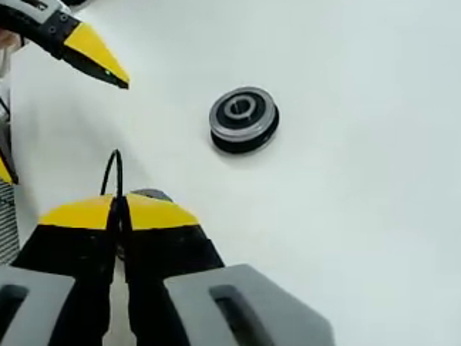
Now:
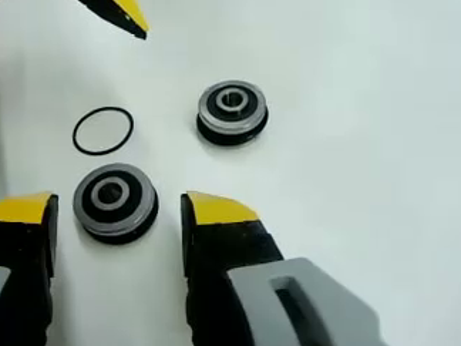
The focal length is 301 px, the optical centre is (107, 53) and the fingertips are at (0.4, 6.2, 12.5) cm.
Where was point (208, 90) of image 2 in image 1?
[216, 103]
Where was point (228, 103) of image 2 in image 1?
[237, 111]
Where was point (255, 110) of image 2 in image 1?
[264, 112]
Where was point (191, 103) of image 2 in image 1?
[203, 118]
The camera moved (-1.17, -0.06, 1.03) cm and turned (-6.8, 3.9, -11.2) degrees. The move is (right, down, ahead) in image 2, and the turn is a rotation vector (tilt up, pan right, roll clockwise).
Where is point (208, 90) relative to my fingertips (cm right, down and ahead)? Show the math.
Match in image 1: (216, 103)
Lens distortion: small
With the camera's turn undone = (216, 103) rotated by (6.8, -3.9, 11.2) degrees = (184, 84)
Shift in x = 184 - 208 = -24 px
Pixels from centre = 184 - 107 = 77 px
Depth = (focal length × move right - pixels from centre × move ahead) / shift = (301 × (-1.17) - 77 × 1.03) / (-24) = (-352.17 - 79.31) / (-24) = -431.48 / (-24) = 18.0 cm
Right of the camera ≈ 6.3 cm
Down from the camera ≈ 2.3 cm
Offset = (right, down, depth) - fingertips = (6.3, 2.3, 18.0) - (0.4, 6.2, 12.5) = (5.9, -3.9, 5.5) cm
Would closing now pinch that exact spot? no
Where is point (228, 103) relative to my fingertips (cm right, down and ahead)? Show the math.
Match in image 1: (237, 111)
Lens distortion: significant, but it mostly cancels in the depth
With the camera's turn undone = (237, 111) rotated by (6.8, -3.9, 11.2) degrees = (202, 95)
Shift in x = 202 - 228 = -26 px
Pixels from centre = 202 - 107 = 95 px
Depth = (focal length × move right - pixels from centre × move ahead) / shift = (301 × (-1.17) - 95 × 1.03) / (-26) = (-352.17 - 97.85) / (-26) = -450.02 / (-26) = 17.3 cm
Right of the camera ≈ 7.4 cm
Down from the camera ≈ 3.1 cm
Offset = (right, down, depth) - fingertips = (7.4, 3.1, 17.3) - (0.4, 6.2, 12.5) = (7.0, -3.1, 4.8) cm
Would closing now pinch that exact spot? no
